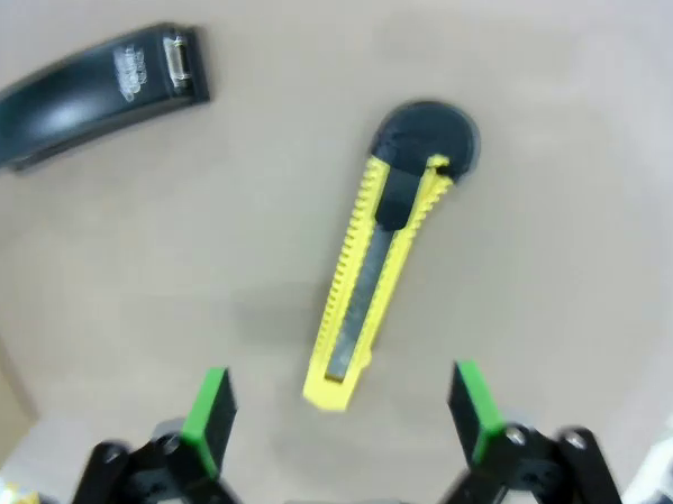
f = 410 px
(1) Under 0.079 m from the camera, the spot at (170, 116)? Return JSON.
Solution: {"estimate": false}
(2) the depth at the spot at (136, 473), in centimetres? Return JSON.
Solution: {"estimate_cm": 8.3}
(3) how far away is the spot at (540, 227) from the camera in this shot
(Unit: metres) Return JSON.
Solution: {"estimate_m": 0.161}
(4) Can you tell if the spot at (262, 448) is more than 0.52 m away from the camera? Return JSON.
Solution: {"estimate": false}
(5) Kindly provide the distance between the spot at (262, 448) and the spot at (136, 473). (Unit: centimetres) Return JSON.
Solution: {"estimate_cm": 14.7}
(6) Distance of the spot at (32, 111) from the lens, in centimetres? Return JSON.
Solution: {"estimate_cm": 11.2}
